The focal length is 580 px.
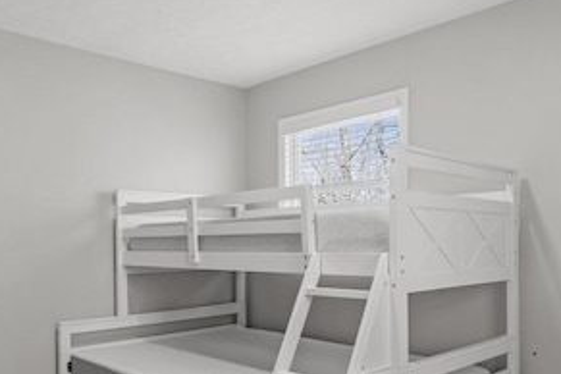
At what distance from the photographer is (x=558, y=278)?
8.89ft

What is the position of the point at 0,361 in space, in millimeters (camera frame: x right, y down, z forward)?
(-1479, 919, 2876)

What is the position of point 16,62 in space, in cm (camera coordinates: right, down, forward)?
(-142, -66, 313)

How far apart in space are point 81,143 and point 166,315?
3.85 feet

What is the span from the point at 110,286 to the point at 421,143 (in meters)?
1.96

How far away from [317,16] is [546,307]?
178cm

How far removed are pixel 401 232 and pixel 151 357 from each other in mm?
1585

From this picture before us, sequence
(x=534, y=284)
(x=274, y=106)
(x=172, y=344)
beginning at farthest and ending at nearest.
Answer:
(x=274, y=106) → (x=172, y=344) → (x=534, y=284)

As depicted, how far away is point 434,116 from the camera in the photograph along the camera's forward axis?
10.6 feet

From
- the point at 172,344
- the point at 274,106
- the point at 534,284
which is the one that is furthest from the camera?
the point at 274,106

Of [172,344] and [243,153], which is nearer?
[172,344]

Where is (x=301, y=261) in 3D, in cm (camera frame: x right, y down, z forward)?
(8, 31, 239)

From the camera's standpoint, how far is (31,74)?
318cm

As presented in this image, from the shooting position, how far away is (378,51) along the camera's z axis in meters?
3.50

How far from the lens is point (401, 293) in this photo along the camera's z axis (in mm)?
2014

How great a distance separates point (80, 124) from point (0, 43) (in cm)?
58

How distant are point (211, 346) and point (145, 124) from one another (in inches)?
57.2

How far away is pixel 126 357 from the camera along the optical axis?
292 centimetres

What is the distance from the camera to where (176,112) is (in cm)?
390

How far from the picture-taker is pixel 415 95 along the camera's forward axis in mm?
3314

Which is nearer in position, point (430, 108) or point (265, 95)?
point (430, 108)

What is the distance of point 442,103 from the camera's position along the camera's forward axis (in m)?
3.20
